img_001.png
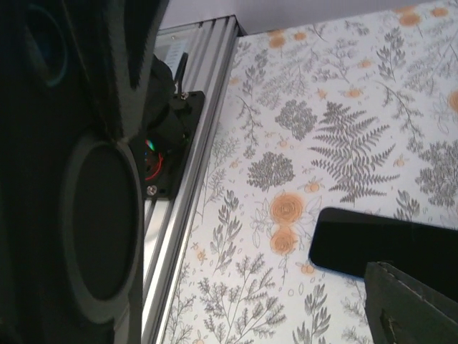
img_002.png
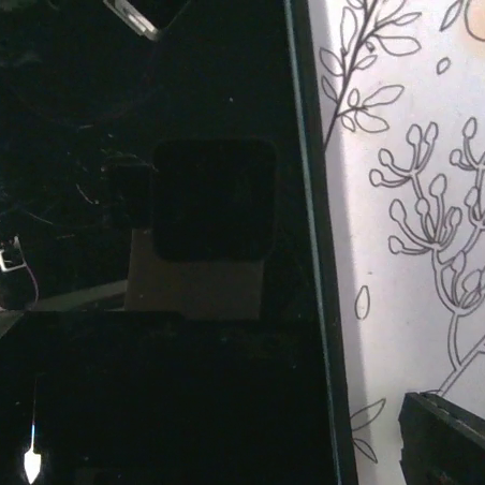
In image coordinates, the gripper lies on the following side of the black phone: right.
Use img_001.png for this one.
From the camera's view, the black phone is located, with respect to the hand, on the right.
